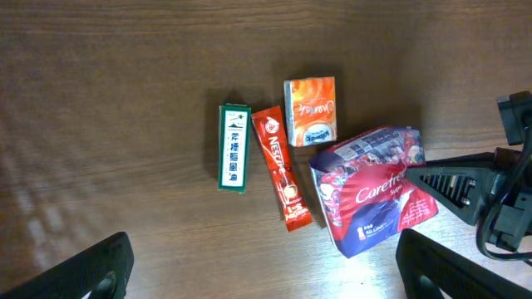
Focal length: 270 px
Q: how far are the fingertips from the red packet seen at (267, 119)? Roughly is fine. approx 226 mm
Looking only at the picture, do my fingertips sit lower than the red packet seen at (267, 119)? yes
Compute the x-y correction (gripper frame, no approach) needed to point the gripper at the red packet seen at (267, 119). 1 mm right, 32 mm down
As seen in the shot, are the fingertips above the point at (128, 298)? yes
